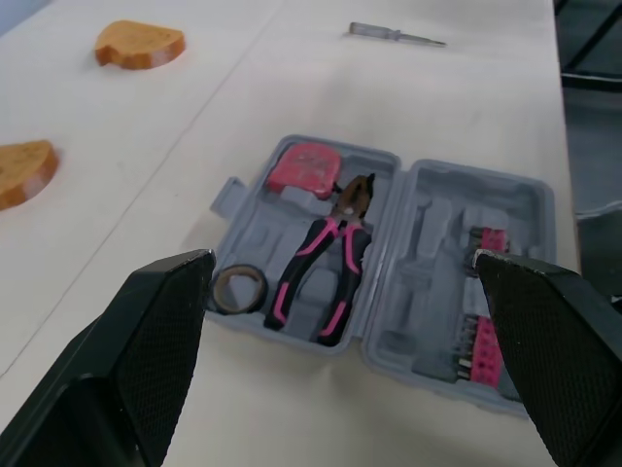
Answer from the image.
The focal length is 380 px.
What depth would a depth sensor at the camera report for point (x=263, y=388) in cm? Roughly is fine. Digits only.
25

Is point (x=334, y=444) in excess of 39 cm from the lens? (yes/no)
no

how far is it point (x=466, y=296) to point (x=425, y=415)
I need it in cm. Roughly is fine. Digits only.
9

